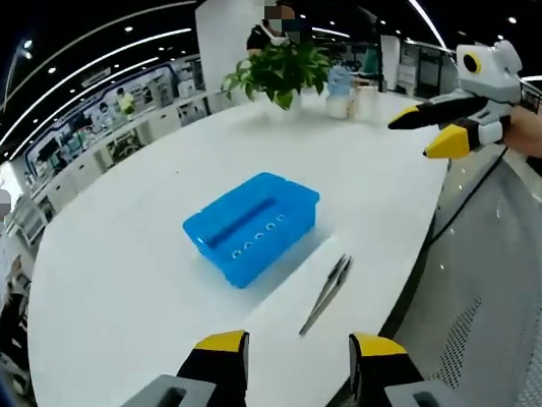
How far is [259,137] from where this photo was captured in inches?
26.18

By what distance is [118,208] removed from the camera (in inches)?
19.25

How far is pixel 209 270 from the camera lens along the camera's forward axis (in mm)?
282

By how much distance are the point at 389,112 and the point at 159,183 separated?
3.236ft

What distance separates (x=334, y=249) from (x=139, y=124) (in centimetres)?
276.0

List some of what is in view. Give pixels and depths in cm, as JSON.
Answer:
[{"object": "tweezers", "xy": [325, 290], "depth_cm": 23.1}]

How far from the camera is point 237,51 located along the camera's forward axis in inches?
87.62

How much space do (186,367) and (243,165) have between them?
485 millimetres

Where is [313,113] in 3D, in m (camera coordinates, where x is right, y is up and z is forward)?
(0.170, 0.389, 0.850)

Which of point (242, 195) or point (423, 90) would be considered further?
point (423, 90)

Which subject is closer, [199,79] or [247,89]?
[247,89]

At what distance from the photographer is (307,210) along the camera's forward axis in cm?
28.7

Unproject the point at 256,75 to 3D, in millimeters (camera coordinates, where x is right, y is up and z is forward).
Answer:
(-63, 438, 643)

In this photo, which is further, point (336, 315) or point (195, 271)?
point (195, 271)

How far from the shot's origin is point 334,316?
0.663 ft

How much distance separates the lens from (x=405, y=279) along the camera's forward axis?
21.7cm

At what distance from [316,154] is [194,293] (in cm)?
41.6

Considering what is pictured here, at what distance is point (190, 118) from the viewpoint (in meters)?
3.306
